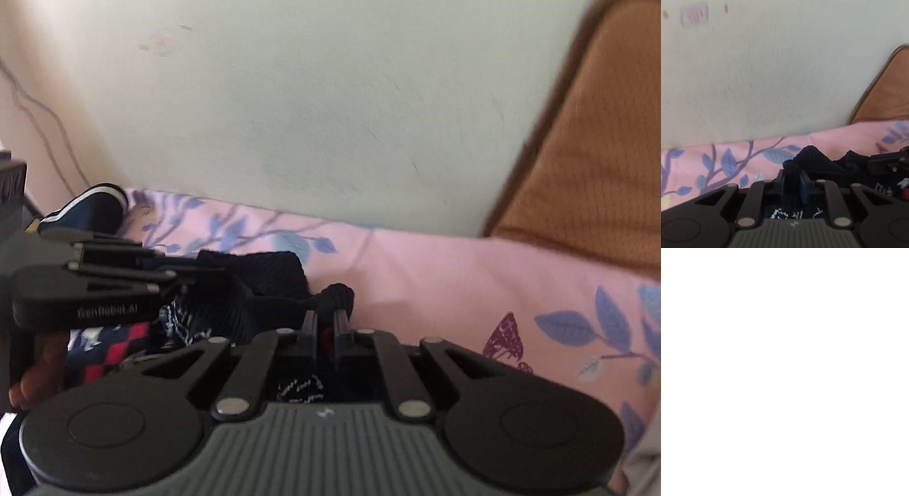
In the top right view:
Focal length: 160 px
- How far from the camera would you say the brown cushion seen at (899,90) is (cm)?
- roughly 27.3 centimetres
- How far from the camera would you say the pale wall seen at (768,62) is (cm)?
- roughly 19.6 centimetres
- How far from the camera would you say the pink floral bedsheet seen at (702,164) is (cm)?
- roughly 21.5 centimetres
- How far from the camera would you say the spot at (819,148) is (cm)?
- roughly 25.0 centimetres
- How far from the camera would you say the spot at (710,173) is (cm)?
- roughly 20.7 centimetres
- How far from the camera would you say the spot at (812,184) is (cm)?
- roughly 10.1 centimetres
- What distance is the spot at (785,105) from the camera at (cm)?
- roughly 24.4 centimetres
- Please report the distance between the lens and the spot at (808,81). Report lengths in cm.
- roughly 22.8 centimetres
